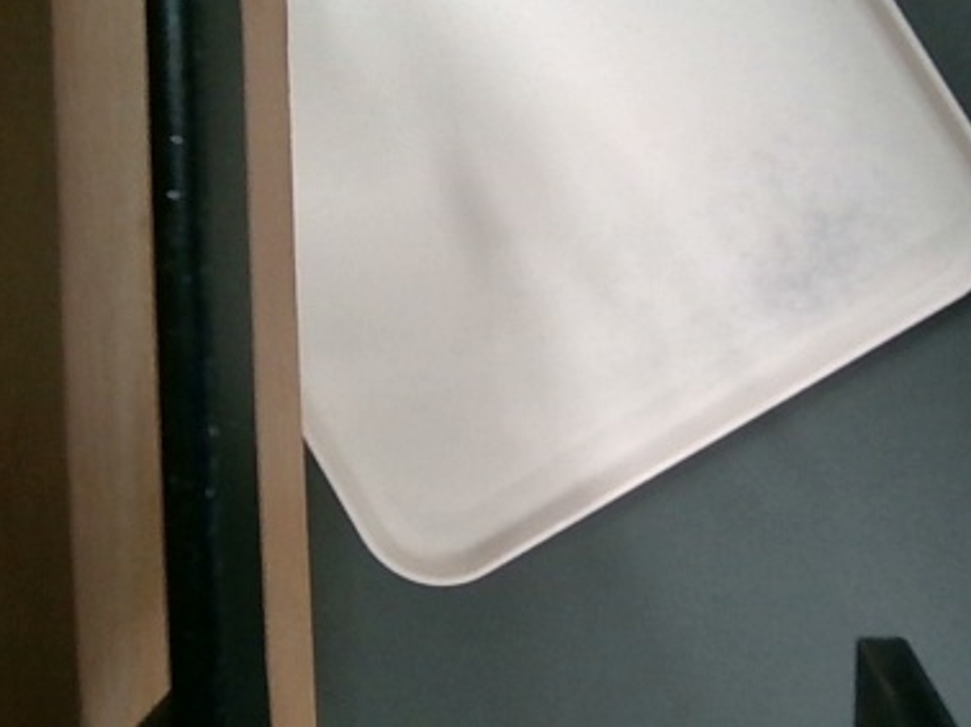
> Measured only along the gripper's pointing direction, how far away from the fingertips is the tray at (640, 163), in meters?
0.224m
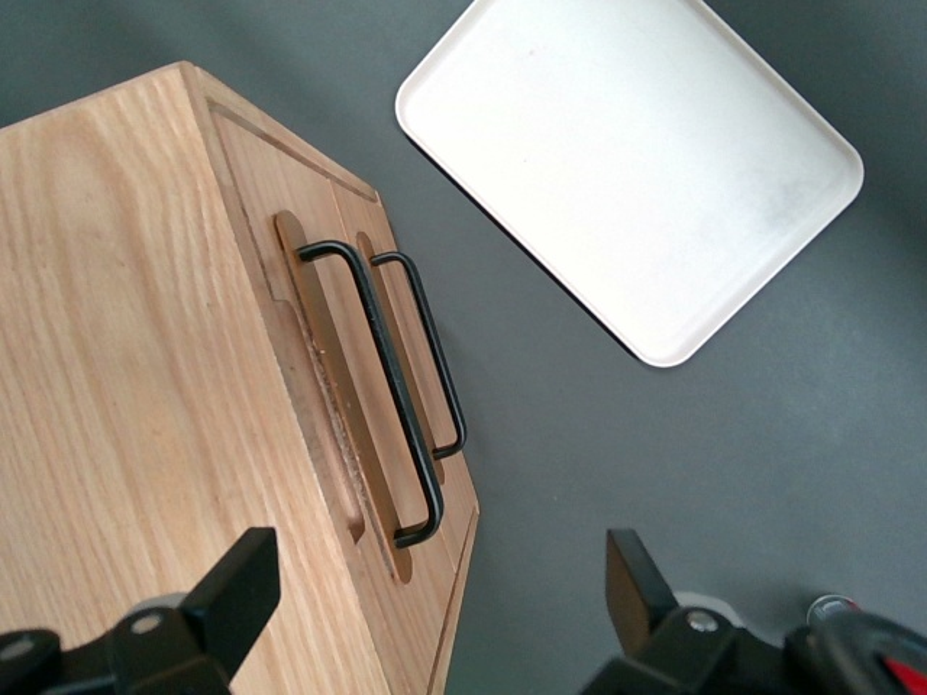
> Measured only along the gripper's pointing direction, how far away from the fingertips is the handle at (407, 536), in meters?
0.134m
